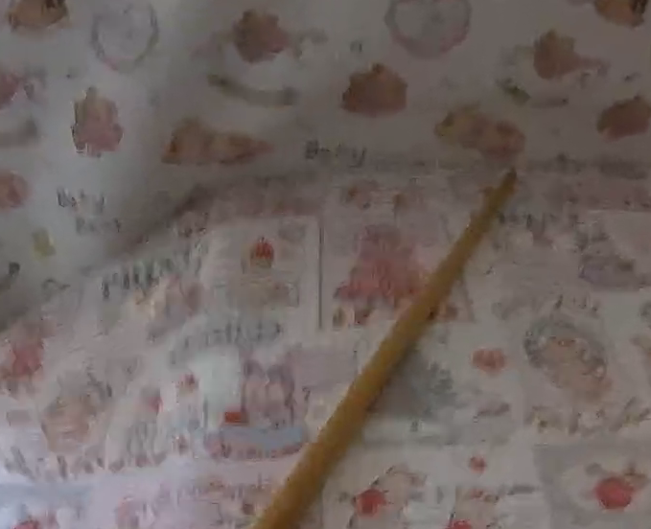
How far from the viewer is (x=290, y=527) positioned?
140mm

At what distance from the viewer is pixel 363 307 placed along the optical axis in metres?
0.21

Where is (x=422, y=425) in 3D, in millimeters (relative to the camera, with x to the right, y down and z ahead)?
(28, 46, 163)

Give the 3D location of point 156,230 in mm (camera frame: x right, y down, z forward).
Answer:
(-84, -20, 291)

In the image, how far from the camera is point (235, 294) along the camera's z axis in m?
0.22

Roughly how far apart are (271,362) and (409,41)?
0.513ft

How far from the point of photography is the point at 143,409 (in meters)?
0.19

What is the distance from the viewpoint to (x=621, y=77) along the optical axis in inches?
10.26

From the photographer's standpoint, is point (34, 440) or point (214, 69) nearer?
point (34, 440)

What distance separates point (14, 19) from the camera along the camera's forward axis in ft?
0.76

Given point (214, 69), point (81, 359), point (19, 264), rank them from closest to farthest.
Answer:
point (81, 359) → point (214, 69) → point (19, 264)

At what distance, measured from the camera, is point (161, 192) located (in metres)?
0.28

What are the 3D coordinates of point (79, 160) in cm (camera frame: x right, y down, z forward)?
(-12.0, -5.7, 27.3)

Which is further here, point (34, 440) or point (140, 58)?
point (140, 58)

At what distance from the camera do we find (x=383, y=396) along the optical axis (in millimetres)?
174

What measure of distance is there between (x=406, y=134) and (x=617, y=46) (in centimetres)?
11.5

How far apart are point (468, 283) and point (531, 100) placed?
11.5 cm

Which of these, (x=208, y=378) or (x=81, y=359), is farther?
(x=81, y=359)

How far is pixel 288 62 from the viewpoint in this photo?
0.26 metres

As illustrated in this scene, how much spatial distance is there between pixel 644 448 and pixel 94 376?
19.7 cm

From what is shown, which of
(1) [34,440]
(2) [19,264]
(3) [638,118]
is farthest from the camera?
(2) [19,264]

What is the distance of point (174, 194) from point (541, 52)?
18.7cm

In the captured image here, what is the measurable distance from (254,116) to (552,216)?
0.14 m
